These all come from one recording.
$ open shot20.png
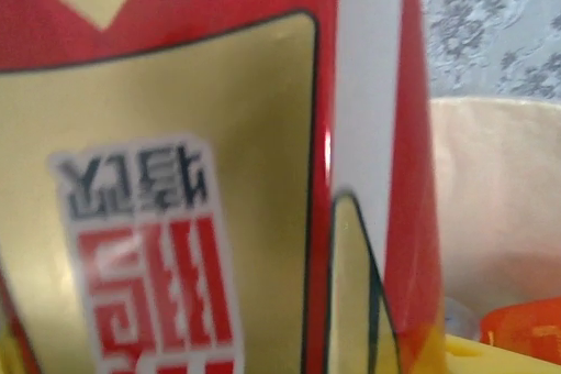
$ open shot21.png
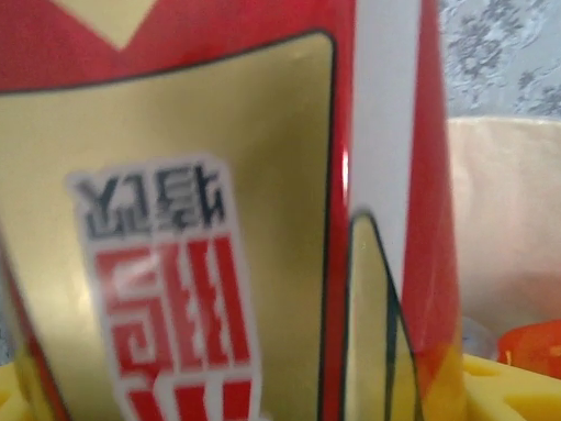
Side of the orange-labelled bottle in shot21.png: right.
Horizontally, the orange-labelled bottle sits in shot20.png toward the right.
